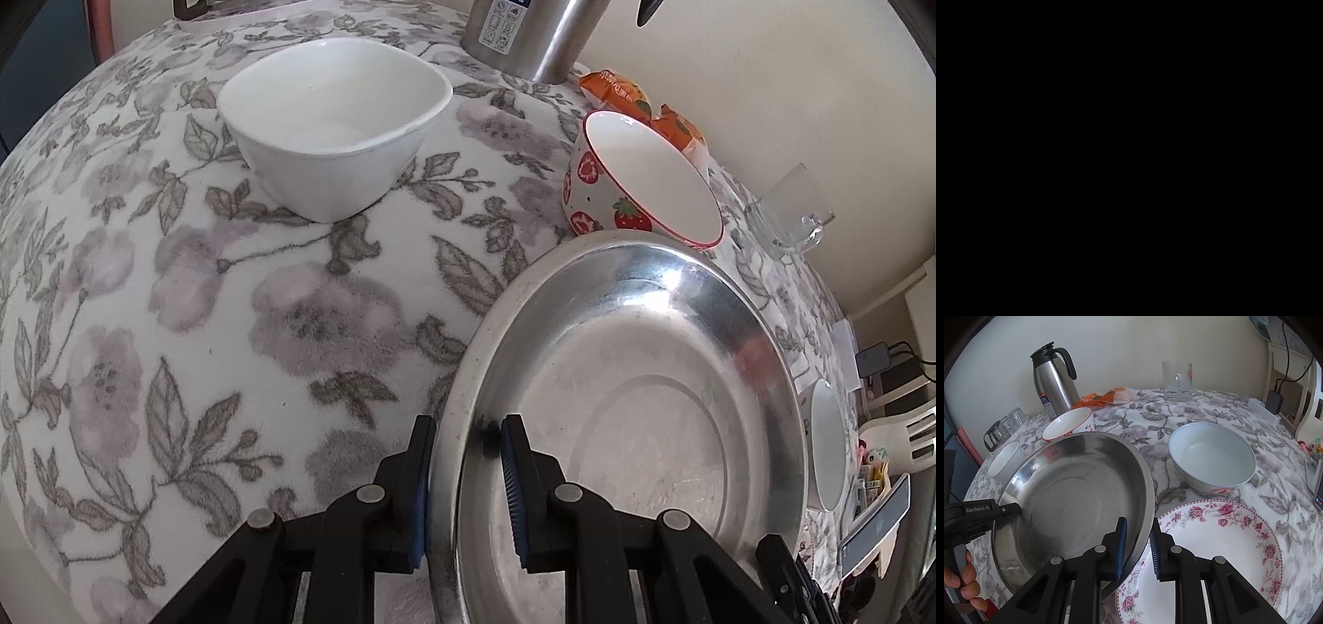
I want to know how far the steel thermos jug near <1053, 382> is from the camera.
A: 40 mm
B: 306 mm
C: 156 mm
D: 79 mm
B: 306 mm
Give me the range from the camera to the wide steel plate near <1077, 495>.
A: 179 mm
B: 90 mm
A: 179 mm
depth of the pink-flowered plate near <1223, 540>
A: 297 mm
B: 136 mm
C: 201 mm
B: 136 mm
For this image, is the strawberry bowl near <1069, 422> less than 150 mm away from the camera?
A: Yes
B: No
B: No
